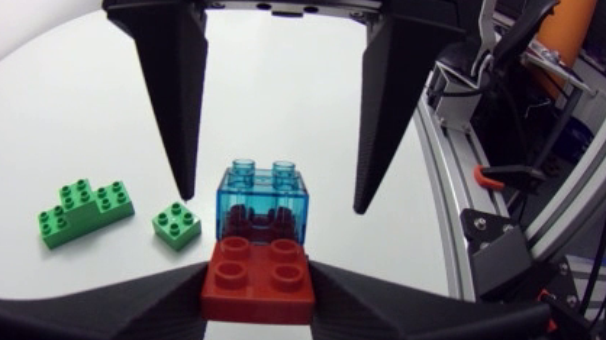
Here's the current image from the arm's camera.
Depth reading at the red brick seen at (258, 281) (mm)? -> 91 mm
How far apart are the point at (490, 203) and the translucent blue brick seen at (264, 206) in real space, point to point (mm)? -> 313 mm
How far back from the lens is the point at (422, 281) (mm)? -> 287 mm
